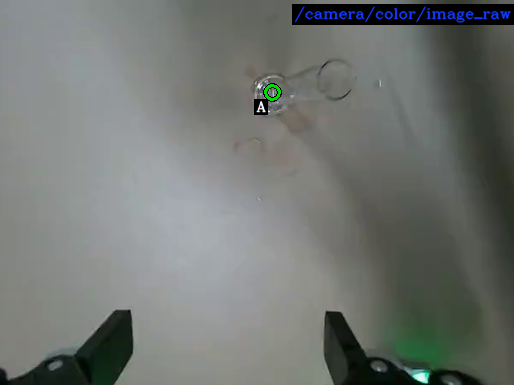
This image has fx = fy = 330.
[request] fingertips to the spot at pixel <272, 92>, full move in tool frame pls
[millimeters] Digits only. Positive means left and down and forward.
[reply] [-38, -177, 345]
